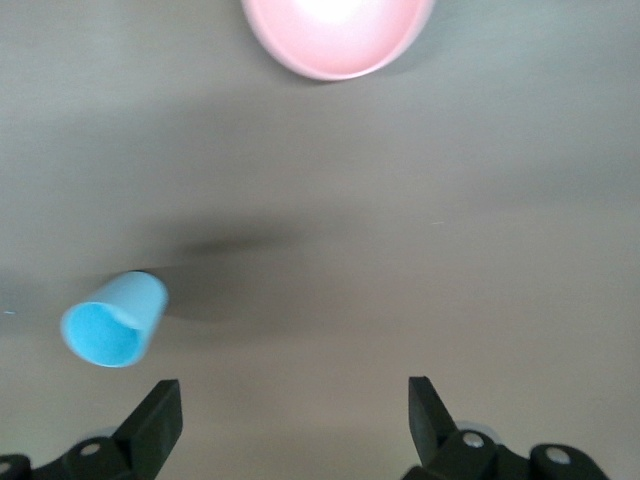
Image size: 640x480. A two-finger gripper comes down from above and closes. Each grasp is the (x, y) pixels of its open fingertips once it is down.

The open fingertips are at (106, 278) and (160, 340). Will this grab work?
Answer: Yes

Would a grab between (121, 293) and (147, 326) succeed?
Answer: No

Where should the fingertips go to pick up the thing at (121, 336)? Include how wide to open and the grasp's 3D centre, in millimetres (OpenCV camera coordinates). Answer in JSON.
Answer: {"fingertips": [[80, 292], [156, 344]], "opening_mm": 90, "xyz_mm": [-206, 78, 389]}

